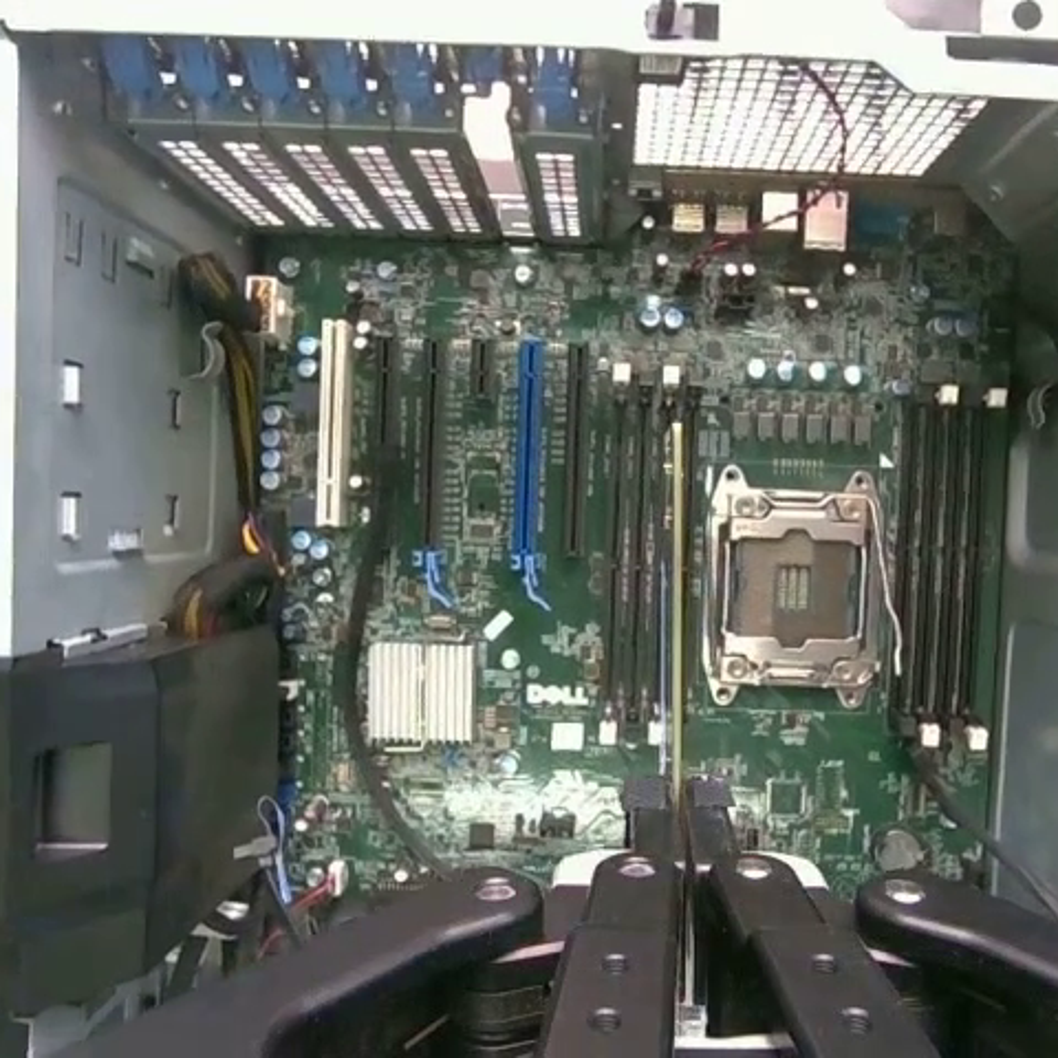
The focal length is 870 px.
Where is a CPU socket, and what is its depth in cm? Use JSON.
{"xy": [790, 574], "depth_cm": 37.3}
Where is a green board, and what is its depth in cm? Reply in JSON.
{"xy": [814, 770], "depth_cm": 37.9}
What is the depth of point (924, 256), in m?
0.373
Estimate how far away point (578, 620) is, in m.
0.376
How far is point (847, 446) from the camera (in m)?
0.374
